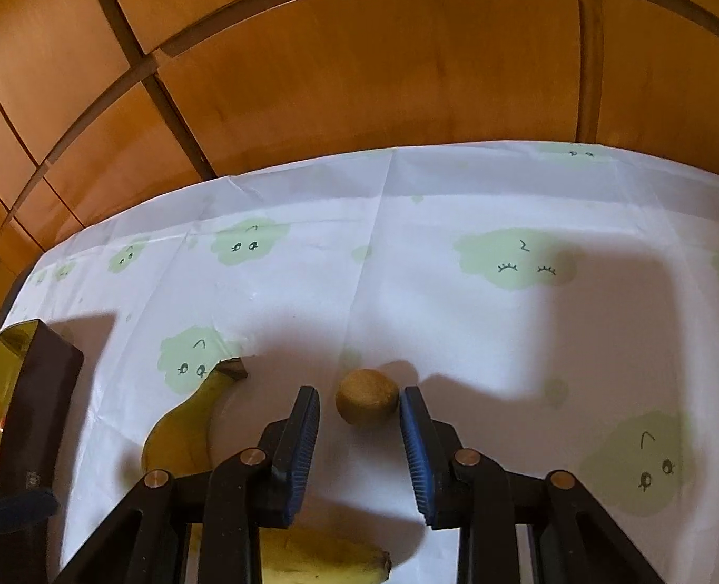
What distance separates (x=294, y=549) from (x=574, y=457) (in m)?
0.11

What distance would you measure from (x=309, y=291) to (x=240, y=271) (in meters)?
0.06

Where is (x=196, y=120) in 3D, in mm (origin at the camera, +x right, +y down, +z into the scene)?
(-167, -179, 269)

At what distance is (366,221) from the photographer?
0.651ft

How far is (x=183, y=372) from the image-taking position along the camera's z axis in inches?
6.59

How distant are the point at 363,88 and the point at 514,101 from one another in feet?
0.40

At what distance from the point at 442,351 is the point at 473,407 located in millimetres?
29

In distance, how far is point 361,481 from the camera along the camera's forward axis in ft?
0.37

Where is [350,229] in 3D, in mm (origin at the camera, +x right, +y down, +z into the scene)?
(-6, -38, 198)

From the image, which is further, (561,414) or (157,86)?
(157,86)

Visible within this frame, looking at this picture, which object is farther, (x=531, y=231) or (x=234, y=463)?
(x=531, y=231)

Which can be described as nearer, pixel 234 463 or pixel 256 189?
pixel 234 463

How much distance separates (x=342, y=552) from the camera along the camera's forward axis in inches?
3.14

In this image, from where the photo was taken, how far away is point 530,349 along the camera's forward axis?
0.414 feet

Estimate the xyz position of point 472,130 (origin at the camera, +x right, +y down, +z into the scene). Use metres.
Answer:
(0.092, -0.134, 0.233)

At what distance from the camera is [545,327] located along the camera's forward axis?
0.427ft

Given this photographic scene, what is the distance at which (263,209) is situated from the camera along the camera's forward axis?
0.24 meters

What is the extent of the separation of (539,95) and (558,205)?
10.2 cm

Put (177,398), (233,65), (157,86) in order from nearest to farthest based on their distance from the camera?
(177,398), (233,65), (157,86)

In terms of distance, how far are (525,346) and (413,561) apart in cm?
10.1

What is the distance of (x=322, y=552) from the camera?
79 millimetres

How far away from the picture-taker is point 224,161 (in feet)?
1.02

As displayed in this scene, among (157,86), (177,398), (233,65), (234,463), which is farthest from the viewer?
(157,86)
